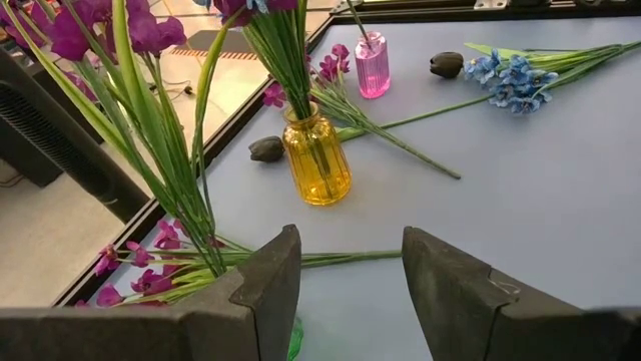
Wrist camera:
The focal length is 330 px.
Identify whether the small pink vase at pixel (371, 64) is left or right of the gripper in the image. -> right
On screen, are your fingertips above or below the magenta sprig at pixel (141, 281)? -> above
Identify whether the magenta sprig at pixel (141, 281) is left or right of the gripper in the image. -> left
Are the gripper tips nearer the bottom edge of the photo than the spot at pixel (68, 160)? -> yes
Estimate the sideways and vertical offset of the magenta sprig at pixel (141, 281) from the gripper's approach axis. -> 18.2 cm left; 13.5 cm down
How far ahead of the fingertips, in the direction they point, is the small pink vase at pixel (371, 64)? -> about 39.4 cm
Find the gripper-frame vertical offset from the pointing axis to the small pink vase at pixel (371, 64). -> 5.7 cm up
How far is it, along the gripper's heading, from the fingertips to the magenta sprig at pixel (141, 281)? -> about 15.7 cm
